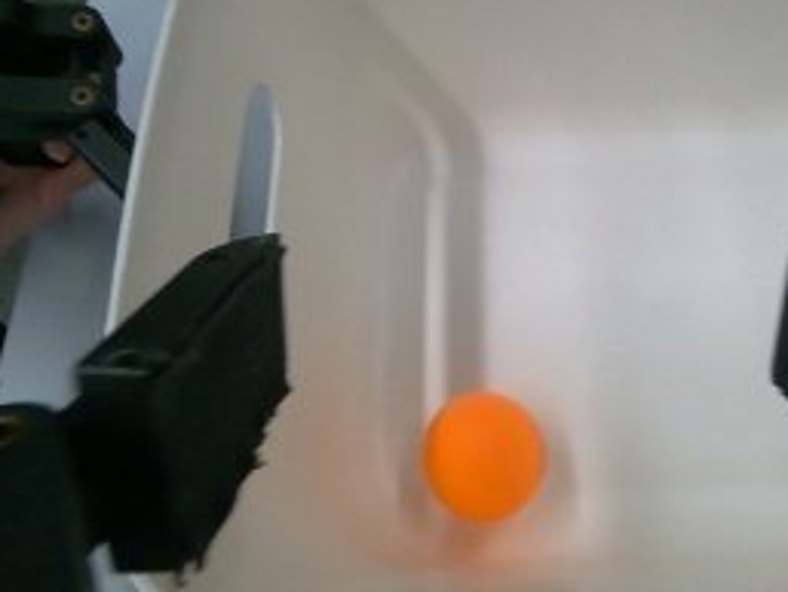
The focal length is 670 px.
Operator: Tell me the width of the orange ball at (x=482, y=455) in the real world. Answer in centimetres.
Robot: 4.0
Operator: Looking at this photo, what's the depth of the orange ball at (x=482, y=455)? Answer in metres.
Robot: 0.214
